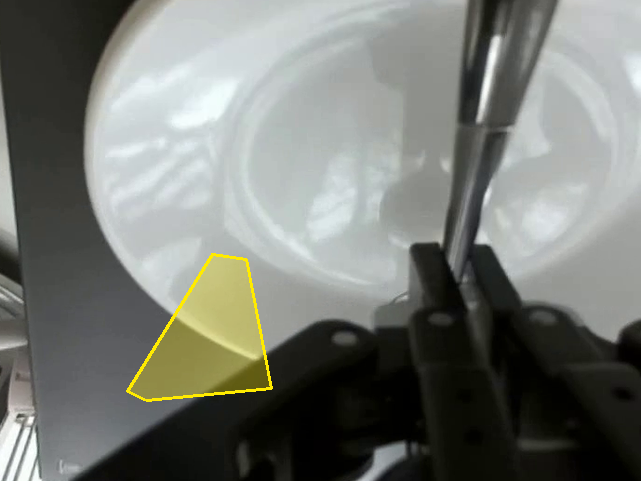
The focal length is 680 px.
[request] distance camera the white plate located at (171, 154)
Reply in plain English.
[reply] Roughly 0.17 meters from the viewpoint.
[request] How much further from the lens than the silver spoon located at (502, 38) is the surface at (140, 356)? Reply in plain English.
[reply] Roughly 0.15 meters farther from the camera.
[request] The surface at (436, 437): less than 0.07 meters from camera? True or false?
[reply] False.
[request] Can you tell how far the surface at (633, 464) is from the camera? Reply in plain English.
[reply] Its depth is about 0.08 meters.
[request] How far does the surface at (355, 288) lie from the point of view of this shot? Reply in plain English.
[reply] Around 0.22 meters.
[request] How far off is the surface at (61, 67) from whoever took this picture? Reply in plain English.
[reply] It's about 0.17 meters away.
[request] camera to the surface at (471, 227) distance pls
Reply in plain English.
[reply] Approximately 0.16 meters.
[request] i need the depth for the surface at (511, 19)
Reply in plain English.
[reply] 0.11 meters from the camera.
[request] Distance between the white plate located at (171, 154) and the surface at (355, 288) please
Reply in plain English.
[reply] About 0.08 meters.
